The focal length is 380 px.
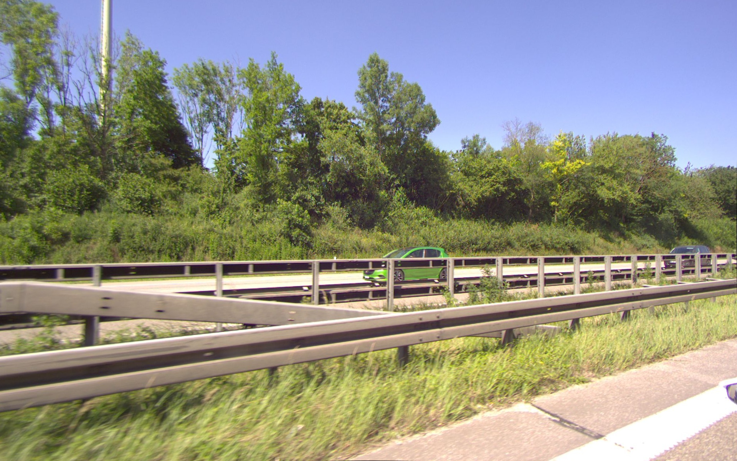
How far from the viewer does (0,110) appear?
29510mm

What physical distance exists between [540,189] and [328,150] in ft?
93.0

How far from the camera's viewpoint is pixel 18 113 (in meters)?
29.8

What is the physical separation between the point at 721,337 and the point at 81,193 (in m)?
30.0

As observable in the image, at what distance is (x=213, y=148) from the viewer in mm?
32724

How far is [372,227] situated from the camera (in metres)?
33.2

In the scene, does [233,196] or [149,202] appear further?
[233,196]

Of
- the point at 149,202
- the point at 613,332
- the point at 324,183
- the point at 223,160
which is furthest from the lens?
the point at 324,183

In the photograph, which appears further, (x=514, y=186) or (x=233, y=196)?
(x=514, y=186)

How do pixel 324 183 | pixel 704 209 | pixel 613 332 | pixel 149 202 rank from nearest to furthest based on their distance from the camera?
pixel 613 332
pixel 149 202
pixel 324 183
pixel 704 209

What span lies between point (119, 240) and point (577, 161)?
4957 centimetres

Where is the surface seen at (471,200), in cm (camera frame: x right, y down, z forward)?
(1053, -333, 3990)

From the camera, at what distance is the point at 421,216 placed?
119 ft

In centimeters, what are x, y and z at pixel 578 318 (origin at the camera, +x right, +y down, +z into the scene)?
(286, 113, 521)

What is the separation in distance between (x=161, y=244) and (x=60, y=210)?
648cm

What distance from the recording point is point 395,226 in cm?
3365

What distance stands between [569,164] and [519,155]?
8528 millimetres

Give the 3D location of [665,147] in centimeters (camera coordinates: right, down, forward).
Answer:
(4385, -1232, 5642)

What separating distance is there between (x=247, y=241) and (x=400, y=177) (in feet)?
57.0

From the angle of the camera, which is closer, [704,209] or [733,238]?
[704,209]

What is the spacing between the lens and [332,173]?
3190 centimetres

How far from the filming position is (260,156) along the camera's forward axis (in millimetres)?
31637

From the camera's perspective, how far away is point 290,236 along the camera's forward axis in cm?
2722
